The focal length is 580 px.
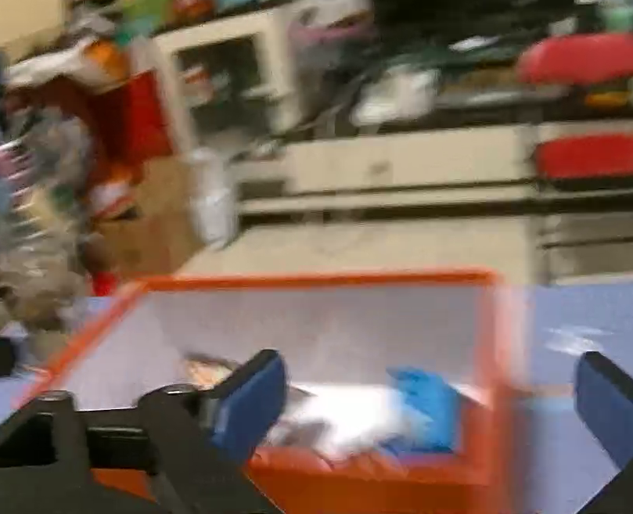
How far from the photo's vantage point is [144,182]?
1.727 m

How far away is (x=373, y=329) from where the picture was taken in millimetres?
411

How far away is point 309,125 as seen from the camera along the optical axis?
1724mm

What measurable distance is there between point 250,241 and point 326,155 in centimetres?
36.3

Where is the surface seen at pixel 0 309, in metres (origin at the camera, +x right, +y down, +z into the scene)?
(-0.942, 0.162, 1.540)

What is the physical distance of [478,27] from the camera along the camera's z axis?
1.599 metres

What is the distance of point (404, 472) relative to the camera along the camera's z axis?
0.237m

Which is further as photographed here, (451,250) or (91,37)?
(91,37)

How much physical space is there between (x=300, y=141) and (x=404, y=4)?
550mm

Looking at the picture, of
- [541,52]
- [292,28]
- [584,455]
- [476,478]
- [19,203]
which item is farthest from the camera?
[292,28]

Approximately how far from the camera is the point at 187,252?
1774 millimetres

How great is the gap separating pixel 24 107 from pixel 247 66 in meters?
0.738

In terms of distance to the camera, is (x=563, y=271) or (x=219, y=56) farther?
(x=219, y=56)

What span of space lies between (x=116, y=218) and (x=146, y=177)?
16.8 cm

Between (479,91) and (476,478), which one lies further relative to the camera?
(479,91)

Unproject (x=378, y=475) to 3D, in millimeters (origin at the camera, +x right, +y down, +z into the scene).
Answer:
(24, 94, 240)

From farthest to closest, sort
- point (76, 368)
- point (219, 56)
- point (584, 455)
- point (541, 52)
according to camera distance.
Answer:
point (219, 56)
point (541, 52)
point (76, 368)
point (584, 455)

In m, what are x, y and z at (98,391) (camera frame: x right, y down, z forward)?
(-0.166, 0.100, 0.409)

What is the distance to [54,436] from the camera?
0.081 metres

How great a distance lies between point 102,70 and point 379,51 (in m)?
0.891

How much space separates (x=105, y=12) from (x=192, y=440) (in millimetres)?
2431

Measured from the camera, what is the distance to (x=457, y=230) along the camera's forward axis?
1.568m

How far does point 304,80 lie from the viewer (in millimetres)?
1759
